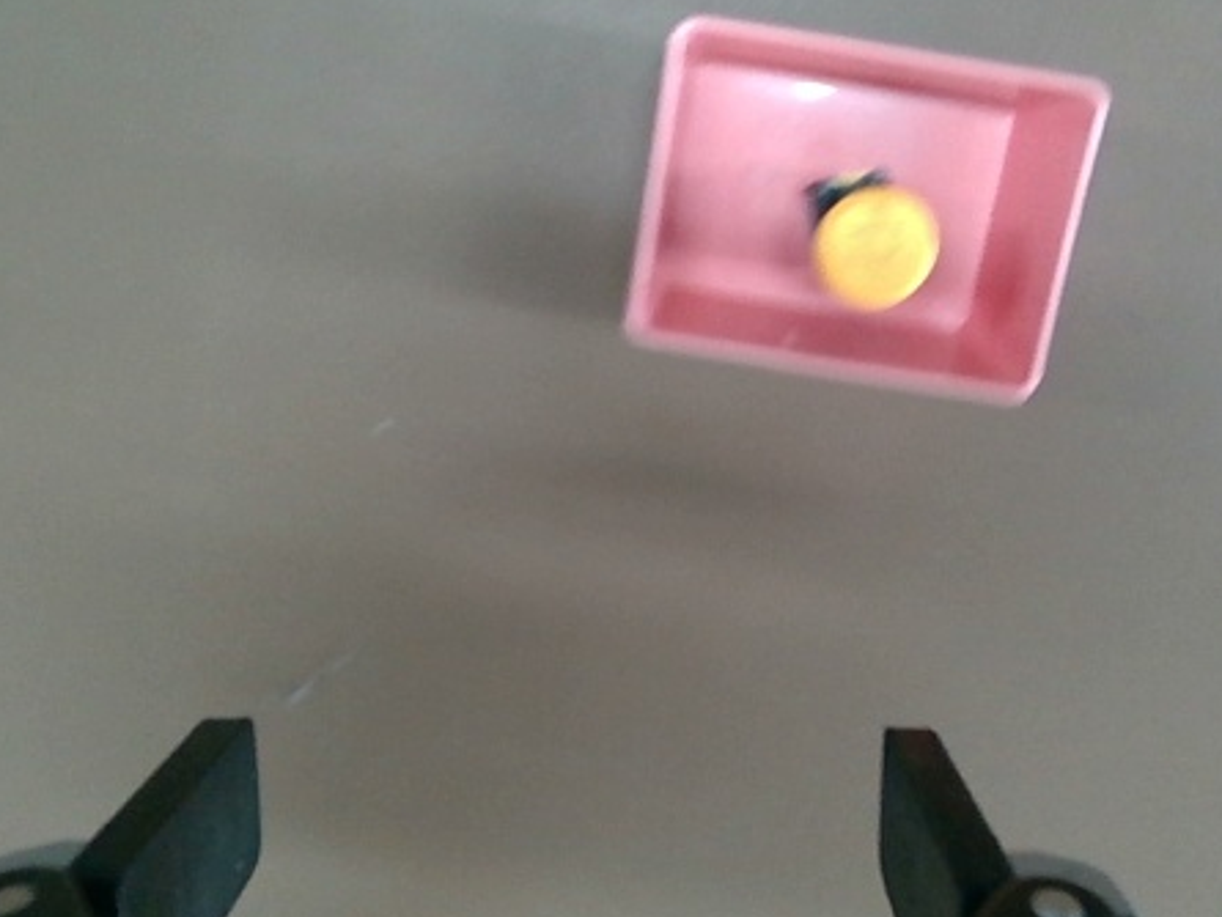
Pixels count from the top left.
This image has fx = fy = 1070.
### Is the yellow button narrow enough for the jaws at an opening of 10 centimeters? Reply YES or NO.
YES

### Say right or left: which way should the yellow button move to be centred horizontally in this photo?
left

